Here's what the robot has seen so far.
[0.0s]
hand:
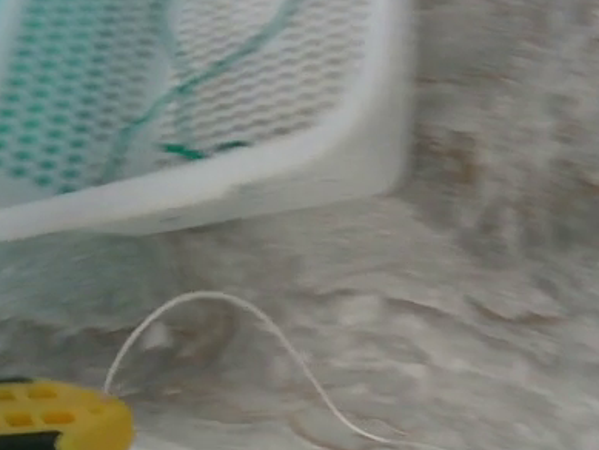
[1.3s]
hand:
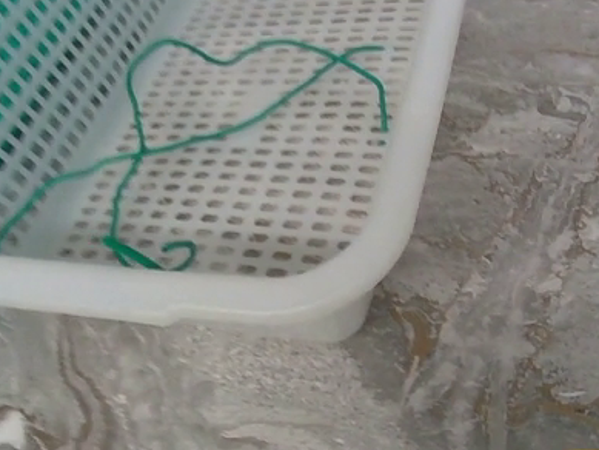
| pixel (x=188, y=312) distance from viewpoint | 170 mm |
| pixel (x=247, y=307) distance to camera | 164 mm |
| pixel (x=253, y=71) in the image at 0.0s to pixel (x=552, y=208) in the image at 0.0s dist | 209 mm |
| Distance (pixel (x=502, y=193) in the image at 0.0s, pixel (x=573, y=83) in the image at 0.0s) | 60 mm |
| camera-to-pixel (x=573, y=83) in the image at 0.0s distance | 268 mm |
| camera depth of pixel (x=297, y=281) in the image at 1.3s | 164 mm |
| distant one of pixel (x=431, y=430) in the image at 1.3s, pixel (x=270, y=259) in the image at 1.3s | pixel (x=270, y=259) in the image at 1.3s |
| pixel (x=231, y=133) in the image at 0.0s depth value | 373 mm |
